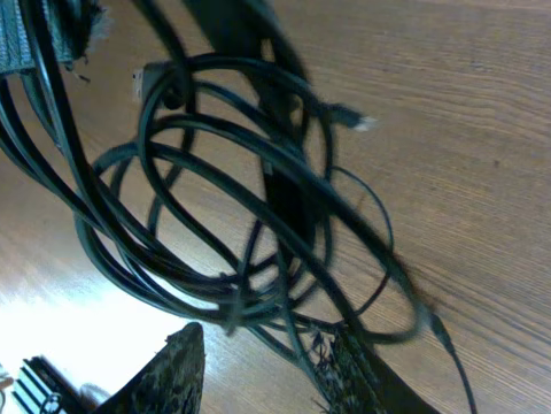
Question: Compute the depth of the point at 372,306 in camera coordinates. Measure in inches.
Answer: Around 13.7 in.

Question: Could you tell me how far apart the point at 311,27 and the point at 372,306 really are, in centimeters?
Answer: Around 30.7 cm.

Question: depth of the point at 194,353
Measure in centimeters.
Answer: Around 8.2 cm.

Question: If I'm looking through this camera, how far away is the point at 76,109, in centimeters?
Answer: Around 59.3 cm.

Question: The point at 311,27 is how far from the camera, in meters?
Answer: Around 0.417 m.

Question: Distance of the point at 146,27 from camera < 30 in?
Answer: Yes.

